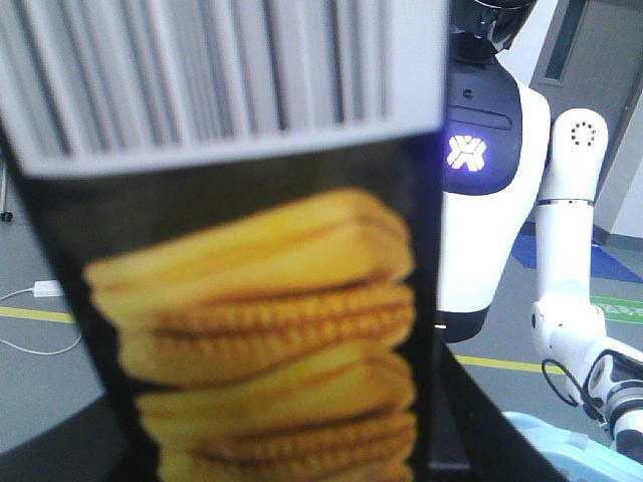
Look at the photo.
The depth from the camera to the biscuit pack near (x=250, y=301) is 58 millimetres.
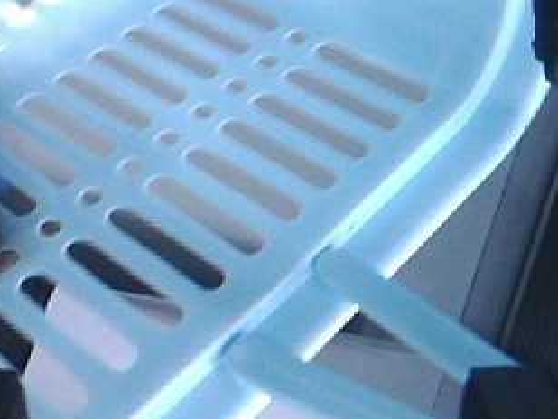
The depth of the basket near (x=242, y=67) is 324 millimetres.
